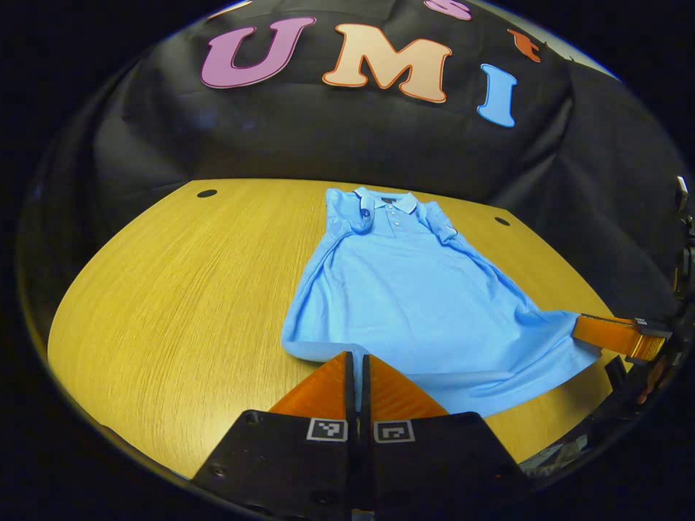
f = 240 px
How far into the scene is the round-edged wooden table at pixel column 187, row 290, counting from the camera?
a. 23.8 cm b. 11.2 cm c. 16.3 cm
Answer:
a
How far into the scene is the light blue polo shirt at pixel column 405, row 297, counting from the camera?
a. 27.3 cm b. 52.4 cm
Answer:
a
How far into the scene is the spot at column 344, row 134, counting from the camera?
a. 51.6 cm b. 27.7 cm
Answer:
a
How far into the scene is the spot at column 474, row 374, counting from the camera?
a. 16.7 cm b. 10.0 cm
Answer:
a
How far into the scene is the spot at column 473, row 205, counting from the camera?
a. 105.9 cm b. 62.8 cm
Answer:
b
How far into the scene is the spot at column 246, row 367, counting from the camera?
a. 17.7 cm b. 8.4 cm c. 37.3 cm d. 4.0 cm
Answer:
a
